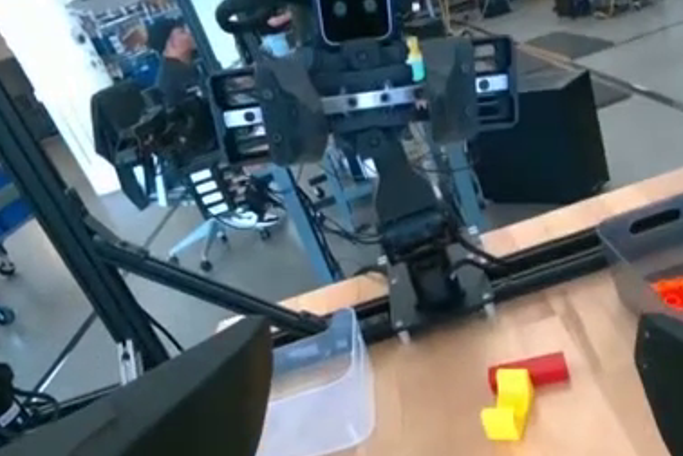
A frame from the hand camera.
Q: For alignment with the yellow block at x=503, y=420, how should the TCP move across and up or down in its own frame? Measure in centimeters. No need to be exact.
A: Go 7 centimeters to the right and 27 centimeters down.
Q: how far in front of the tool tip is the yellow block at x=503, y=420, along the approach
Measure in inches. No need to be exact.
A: Looks like 13 inches.
